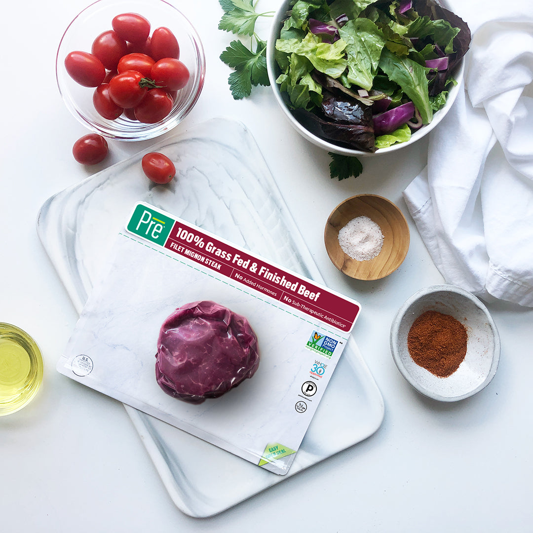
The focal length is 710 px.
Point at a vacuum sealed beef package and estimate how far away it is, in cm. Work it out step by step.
Position in the image: (209, 339)
Edges: (95, 285), (324, 390)
Size in the image = √((324 − 95)² + (390 − 285)²) = 252 px
Real size ≈ 19.3 cm
Distance from the camera = focal length × real size / size in the image = 710 × 19.3 / 252 = 54.4 cm
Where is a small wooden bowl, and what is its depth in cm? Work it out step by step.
Position in the image: (387, 227)
Edges: (354, 197), (384, 277)
Size in the image = √((384 − 354)² + (277 − 197)²) = 85 px
Real size ≈ 6.6 cm
Distance from the camera = focal length × real size / size in the image = 710 × 6.6 / 85 = 55.1 cm
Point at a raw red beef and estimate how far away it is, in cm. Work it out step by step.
Position in the image: (205, 351)
Edges: (157, 379), (249, 324)
Size in the image = √((249 − 157)² + (379 − 324)²) = 107 px
Real size ≈ 7.9 cm
Distance from the camera = focal length × real size / size in the image = 710 × 7.9 / 107 = 52.4 cm
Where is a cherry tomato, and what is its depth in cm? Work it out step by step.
Position in the image: (85, 68)
Edges: (66, 56), (102, 80)
Size in the image = √((102 − 66)² + (80 − 56)²) = 43 px
Real size ≈ 3.1 cm
Distance from the camera = focal length × real size / size in the image = 710 × 3.1 / 43 = 51.2 cm
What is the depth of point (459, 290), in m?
0.54
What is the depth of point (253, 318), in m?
0.55
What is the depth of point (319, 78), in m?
0.51
